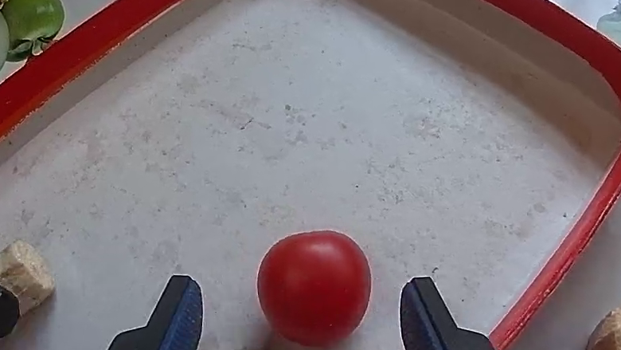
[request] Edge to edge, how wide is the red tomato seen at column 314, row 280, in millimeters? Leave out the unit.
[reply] 31
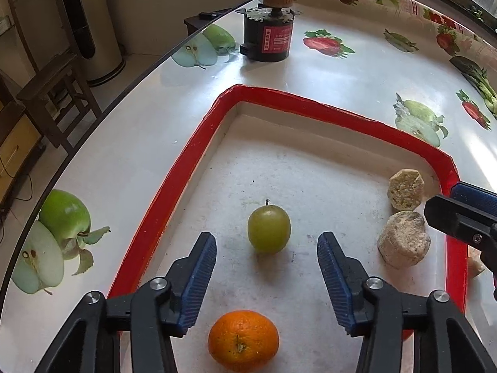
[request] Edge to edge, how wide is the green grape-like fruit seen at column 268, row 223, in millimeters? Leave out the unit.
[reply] 24
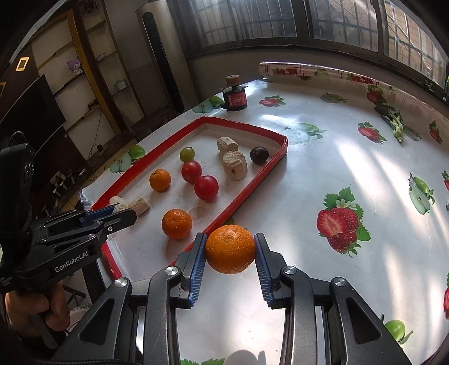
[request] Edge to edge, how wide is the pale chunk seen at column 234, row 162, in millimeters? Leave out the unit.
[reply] 32
